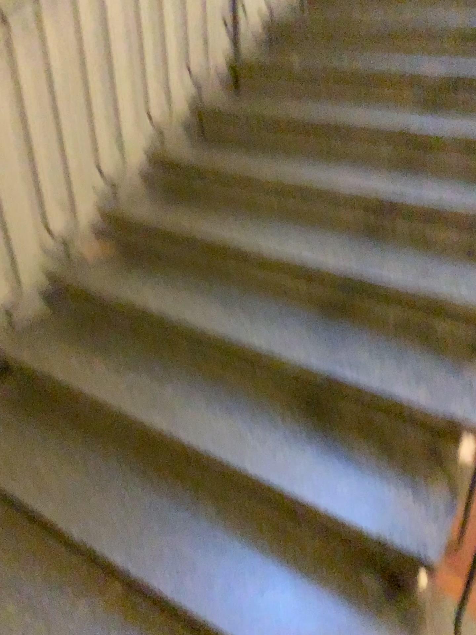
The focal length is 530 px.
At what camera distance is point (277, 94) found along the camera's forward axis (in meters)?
2.50

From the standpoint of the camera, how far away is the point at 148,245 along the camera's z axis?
7.13 feet

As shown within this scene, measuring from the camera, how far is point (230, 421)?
1.51 meters

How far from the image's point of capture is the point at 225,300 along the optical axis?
1.80m

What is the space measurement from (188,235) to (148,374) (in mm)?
588

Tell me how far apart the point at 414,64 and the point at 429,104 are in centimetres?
26

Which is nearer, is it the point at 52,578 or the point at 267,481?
the point at 267,481

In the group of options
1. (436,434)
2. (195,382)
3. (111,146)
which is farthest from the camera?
(111,146)

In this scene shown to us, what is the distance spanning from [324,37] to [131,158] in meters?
1.14

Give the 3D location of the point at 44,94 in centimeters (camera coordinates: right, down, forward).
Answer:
(-76, -85, 210)

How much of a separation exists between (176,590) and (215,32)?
258cm

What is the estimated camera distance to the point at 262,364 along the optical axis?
5.46ft

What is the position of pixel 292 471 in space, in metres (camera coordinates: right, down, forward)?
(0.14, 0.41, 1.36)

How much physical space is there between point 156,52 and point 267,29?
716 millimetres

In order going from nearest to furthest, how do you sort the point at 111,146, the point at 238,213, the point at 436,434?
the point at 436,434, the point at 238,213, the point at 111,146

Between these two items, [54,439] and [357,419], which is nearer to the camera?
[357,419]

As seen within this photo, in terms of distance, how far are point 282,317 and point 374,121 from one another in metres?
0.94

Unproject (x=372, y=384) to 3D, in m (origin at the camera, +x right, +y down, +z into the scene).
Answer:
(0.36, 0.20, 1.42)

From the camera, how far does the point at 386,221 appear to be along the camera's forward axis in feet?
6.11

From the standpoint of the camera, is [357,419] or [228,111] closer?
[357,419]

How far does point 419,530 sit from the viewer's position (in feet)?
3.91

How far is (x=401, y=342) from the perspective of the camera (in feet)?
5.11

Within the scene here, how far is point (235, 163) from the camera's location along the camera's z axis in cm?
219
